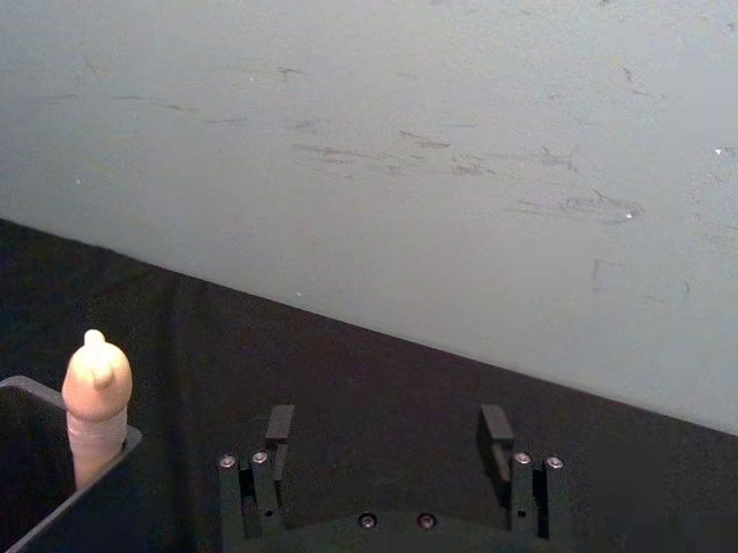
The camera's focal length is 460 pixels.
(1) What's the camera depth reading for the spot near (98, 402)? Roughly is fine.
Solution: In this image, the depth of the spot near (98, 402) is roughly 13 centimetres.
(2) Depth check: which is nearer the camera, pixel (242, 159) or pixel (713, 351)?
Solution: Of pixel (242, 159) and pixel (713, 351), nearest the camera position is pixel (713, 351).
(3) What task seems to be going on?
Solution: The gripper is open and empty, perhaps about to pick something from the bin or put something in it, but the exact task isn't clear.
(4) Could you estimate how far pixel (665, 453) is from the camera? Roughly is fine.
Solution: Seen from the camera, pixel (665, 453) lies at a depth of 32 centimetres.
(5) I want to know how far pixel (238, 97) is from the camera. Roughly is fine.
Solution: Pixel (238, 97) has a depth from the camera of 40 centimetres.
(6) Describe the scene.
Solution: A black gripper with open jaws is at the bottom, over a black surface. At the lower left, a peach-colored object with a rounded, knobbed top and a paler stem stands in or at the edge of a dark bin. A scuffed gray surface fills the upper part of the view.
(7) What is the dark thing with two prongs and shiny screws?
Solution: An open gripper
